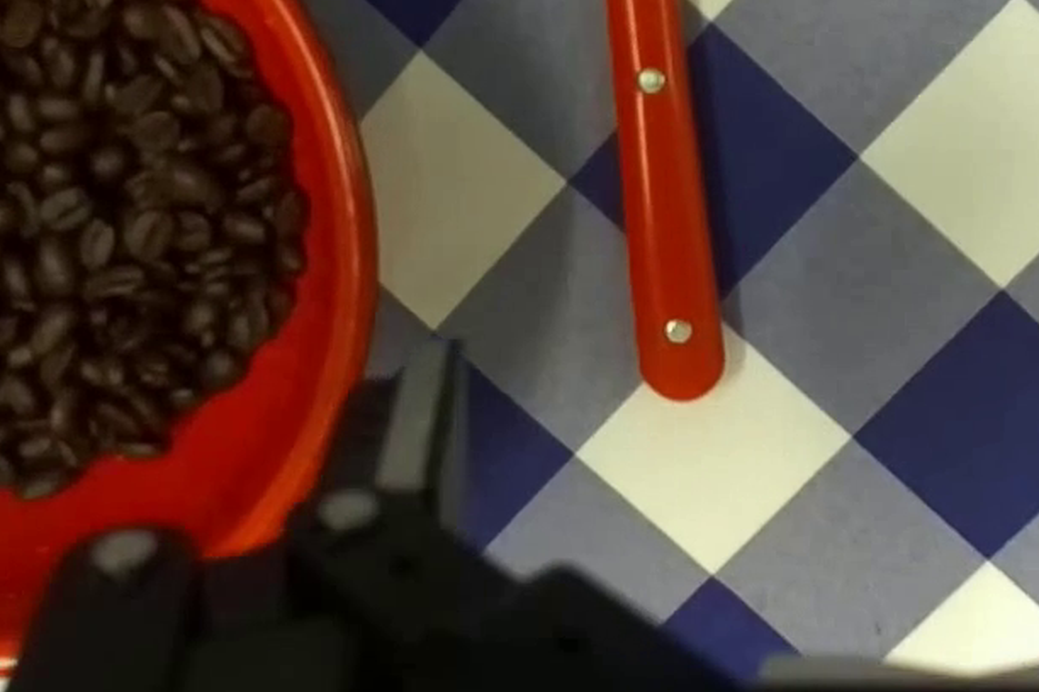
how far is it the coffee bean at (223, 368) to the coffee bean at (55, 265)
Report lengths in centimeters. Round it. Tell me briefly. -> About 4 cm.
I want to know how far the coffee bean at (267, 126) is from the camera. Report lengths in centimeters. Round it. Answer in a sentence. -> I'd estimate 24 cm.
